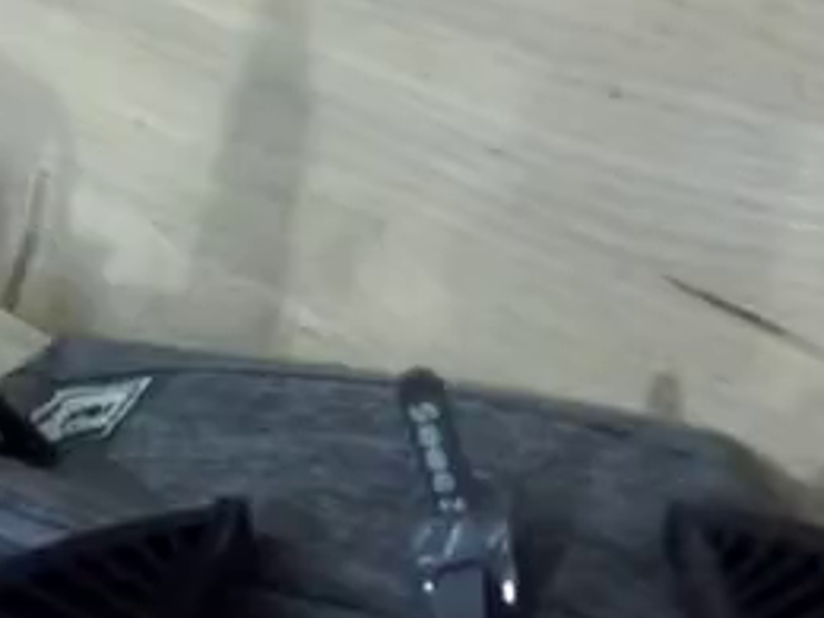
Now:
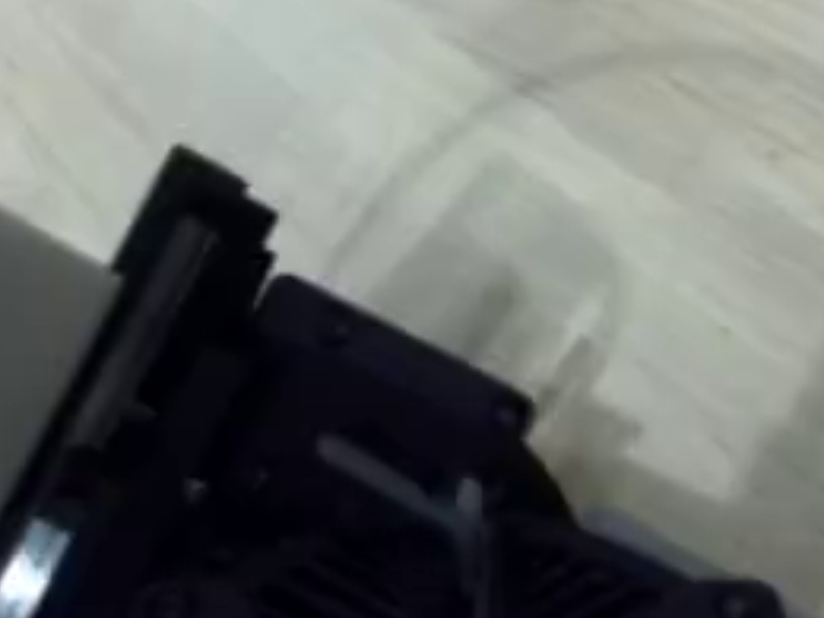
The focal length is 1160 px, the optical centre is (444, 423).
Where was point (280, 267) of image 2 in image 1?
out of view
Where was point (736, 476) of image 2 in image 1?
[183, 255]
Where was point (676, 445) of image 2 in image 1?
[131, 239]
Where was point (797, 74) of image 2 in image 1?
out of view
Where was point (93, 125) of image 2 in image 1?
out of view
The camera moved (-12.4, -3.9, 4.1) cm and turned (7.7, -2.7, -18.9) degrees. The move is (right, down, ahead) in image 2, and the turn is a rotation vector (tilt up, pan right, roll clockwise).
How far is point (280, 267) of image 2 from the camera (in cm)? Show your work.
Same point in image 1: out of view, so can't triangulate
Estimated depth ≈ 39.8 cm
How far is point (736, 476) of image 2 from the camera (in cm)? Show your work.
Same point in image 1: (183, 255)
Lens distortion: small
Corrected for the turn = (183, 255) rotated by (-7.7, 2.7, 18.9) degrees = (284, 345)
Parallax in x = 284 - 736 = -452 px
Pixels from centre = 284 - 444 = -160 px
Depth = (focal length · move right - pixels from centre · move ahead) / parallax = (1160 · (-12.4) - (-160) · 4.1) / (-452) = (-14384 - (-656)) / (-452) = -13728 / (-452) = 30.4 cm
